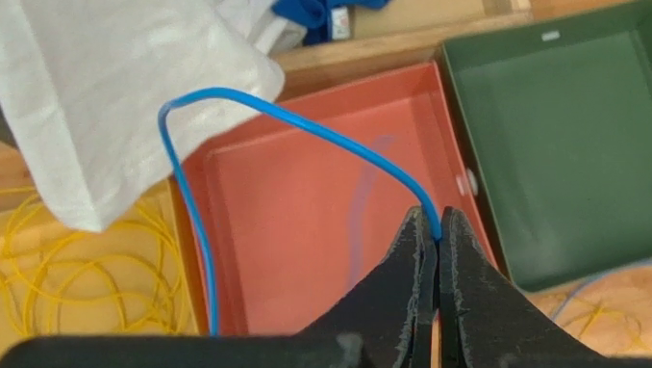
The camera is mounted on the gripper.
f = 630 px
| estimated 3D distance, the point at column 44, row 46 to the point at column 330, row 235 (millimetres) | 296 |
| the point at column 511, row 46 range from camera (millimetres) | 482 |
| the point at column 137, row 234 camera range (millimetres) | 519 |
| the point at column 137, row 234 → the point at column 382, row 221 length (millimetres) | 189 |
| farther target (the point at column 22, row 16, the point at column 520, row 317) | point at column 22, row 16 |
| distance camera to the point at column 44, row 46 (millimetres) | 236 |
